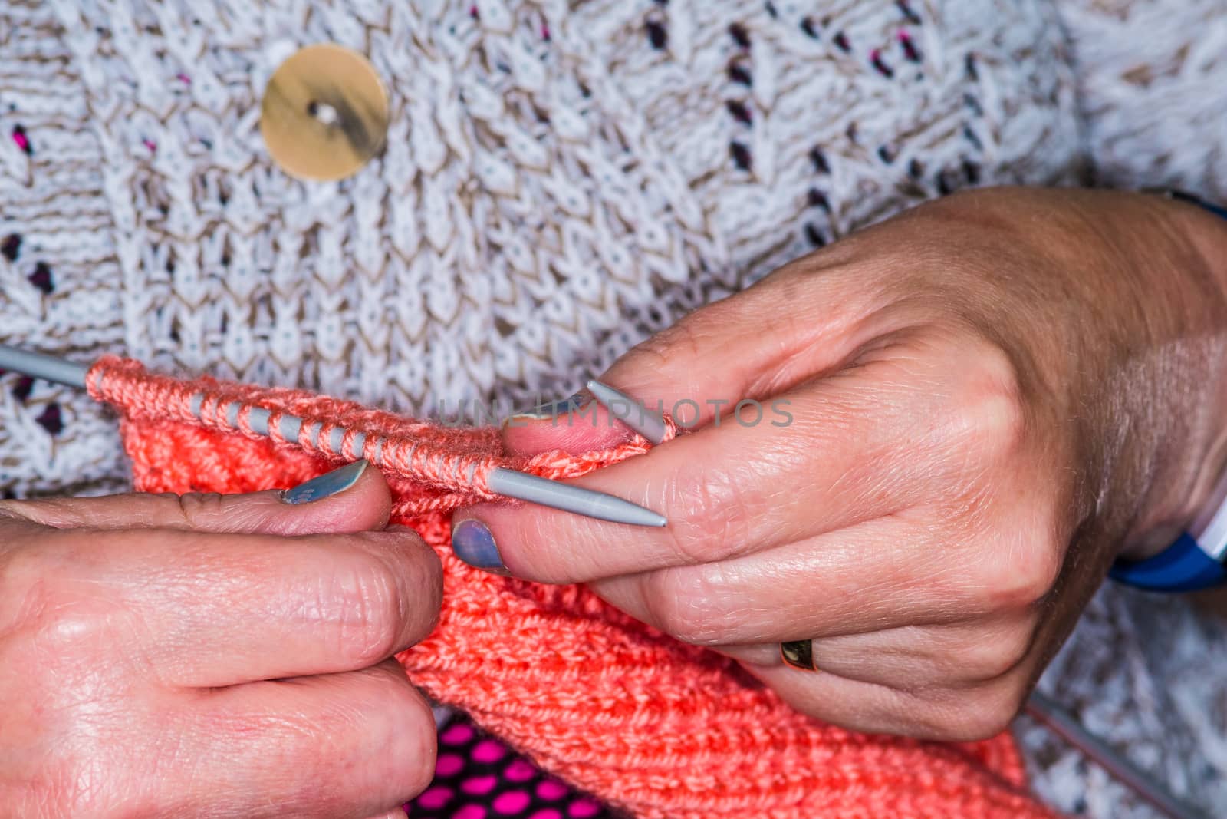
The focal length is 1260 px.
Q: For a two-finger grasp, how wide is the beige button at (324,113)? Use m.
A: 0.023 m
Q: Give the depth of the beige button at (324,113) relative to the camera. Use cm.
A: 21.5 cm
